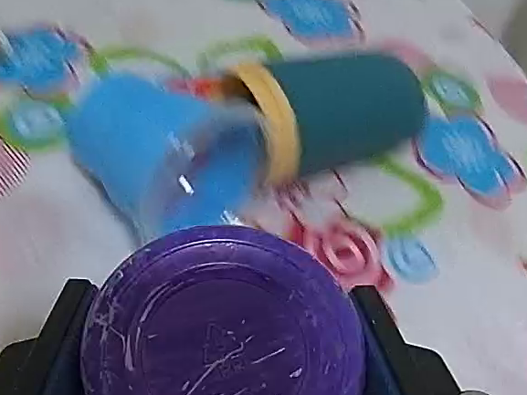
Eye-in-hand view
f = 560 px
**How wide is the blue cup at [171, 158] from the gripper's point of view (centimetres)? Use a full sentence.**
To grasp the blue cup at [171, 158], the gripper must open about 6.2 centimetres.

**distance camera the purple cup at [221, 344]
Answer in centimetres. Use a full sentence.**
The distance from the camera to the purple cup at [221, 344] comes out to 9.6 centimetres.

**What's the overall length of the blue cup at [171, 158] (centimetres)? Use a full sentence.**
The real-world length of the blue cup at [171, 158] comes to approximately 9.3 centimetres.

